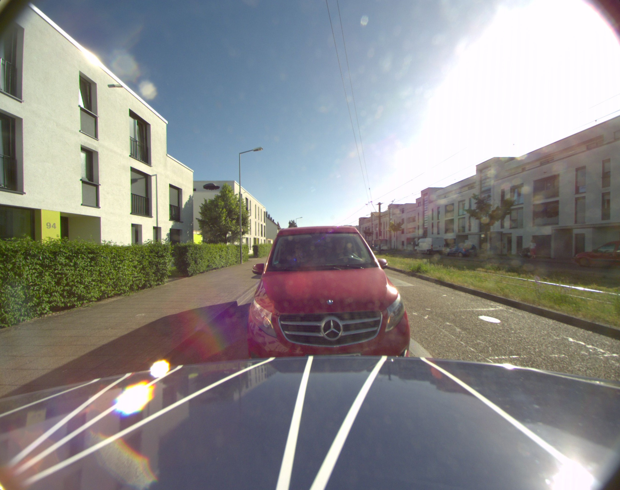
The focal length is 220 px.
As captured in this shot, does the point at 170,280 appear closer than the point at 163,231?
Yes

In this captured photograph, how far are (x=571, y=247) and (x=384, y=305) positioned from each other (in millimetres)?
30688

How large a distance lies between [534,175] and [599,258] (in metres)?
15.9

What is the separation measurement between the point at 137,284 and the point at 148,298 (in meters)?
0.73

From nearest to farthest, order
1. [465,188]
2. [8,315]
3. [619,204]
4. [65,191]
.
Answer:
[8,315], [65,191], [619,204], [465,188]

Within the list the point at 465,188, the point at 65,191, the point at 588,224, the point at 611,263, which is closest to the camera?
the point at 65,191

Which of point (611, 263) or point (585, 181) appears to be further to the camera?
point (585, 181)

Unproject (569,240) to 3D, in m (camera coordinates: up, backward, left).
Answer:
(0.65, -19.70, -23.36)

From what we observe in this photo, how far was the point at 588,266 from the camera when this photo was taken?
14.0m

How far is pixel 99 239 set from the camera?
30.2 feet

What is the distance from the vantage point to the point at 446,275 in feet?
28.6

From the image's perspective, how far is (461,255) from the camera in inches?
996

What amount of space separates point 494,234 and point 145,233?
34580 millimetres

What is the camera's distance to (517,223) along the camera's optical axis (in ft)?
86.5

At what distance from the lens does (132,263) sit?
640cm

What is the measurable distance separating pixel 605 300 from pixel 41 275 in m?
13.7

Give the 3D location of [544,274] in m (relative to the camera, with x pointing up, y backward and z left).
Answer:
(-1.35, -11.03, -11.83)

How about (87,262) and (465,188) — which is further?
(465,188)

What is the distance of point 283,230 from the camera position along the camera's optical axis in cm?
7274

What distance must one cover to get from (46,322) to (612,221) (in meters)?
33.7

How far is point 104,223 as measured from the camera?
9.42 m

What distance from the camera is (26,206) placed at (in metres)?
6.83

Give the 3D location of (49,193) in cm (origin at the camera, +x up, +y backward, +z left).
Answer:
(184, -742, 893)
